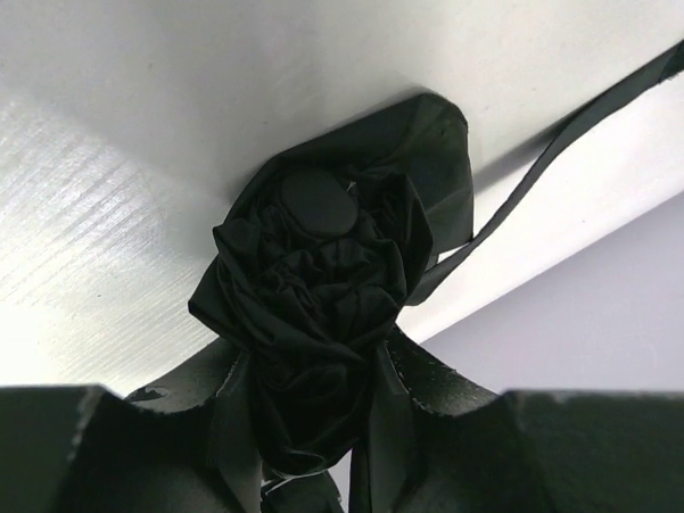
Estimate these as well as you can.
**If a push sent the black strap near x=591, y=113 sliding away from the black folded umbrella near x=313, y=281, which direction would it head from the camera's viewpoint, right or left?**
Right.

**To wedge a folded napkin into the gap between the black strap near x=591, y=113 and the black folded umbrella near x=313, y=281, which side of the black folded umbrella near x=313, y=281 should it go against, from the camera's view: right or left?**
Right.

